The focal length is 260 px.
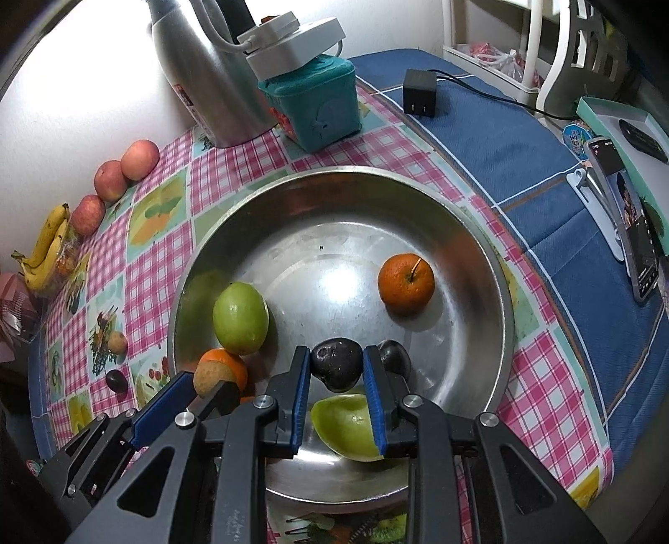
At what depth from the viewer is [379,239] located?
0.18 metres

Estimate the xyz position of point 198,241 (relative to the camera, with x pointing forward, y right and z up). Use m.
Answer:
(0.227, -0.134, 0.046)

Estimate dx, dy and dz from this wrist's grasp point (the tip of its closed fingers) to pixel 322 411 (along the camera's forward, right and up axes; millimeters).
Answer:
(-1, -7, -31)

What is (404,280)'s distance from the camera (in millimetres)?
143

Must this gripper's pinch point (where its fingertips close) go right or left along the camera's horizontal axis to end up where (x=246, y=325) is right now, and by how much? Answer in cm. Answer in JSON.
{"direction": "left", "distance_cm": 5.4}

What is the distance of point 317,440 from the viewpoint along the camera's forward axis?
14.6 cm

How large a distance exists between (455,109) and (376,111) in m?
0.10

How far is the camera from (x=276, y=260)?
19.8 cm

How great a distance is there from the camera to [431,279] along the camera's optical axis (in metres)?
0.14

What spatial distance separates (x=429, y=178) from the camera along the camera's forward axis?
19.7 centimetres

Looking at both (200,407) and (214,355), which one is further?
(214,355)

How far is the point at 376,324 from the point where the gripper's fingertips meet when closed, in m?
0.05

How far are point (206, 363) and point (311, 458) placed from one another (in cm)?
9.0

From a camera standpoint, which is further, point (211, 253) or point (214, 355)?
point (211, 253)

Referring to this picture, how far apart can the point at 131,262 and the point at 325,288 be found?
0.844ft

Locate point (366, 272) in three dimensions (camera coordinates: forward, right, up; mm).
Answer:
(180, 23, 11)

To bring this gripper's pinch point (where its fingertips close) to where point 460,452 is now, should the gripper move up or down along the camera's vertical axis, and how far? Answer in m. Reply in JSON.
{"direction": "down", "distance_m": 0.017}

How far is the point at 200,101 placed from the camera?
20.5cm

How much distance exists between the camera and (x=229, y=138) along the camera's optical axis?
0.26m

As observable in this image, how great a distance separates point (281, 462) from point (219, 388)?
73mm

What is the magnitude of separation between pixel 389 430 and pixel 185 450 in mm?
61

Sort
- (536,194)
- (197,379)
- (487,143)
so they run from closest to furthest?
1. (197,379)
2. (536,194)
3. (487,143)

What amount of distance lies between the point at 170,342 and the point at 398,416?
0.16m

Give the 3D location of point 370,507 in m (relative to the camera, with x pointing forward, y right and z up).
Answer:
(0.099, 0.020, -0.117)

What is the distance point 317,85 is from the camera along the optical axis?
6.45 inches

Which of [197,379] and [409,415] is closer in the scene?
[409,415]

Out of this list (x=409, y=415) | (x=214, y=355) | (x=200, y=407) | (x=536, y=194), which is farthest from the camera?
(x=536, y=194)
